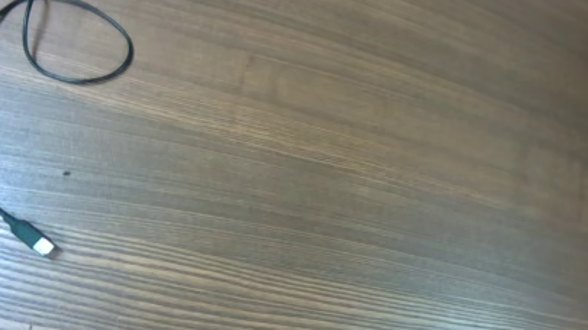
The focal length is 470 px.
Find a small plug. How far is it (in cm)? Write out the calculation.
Position in the image: (25, 230)
Opposite edges: (12, 221), (51, 252)
Apparent size = √((51 - 12)² + (252 - 221)²) = 50 px
Real size ≈ 4.2 cm
Depth = focal length · real size / apparent size = 470 · 4.2 / 50 = 39.5 cm
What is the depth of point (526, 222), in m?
0.601
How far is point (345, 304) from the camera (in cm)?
49.0
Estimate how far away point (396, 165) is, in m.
0.549
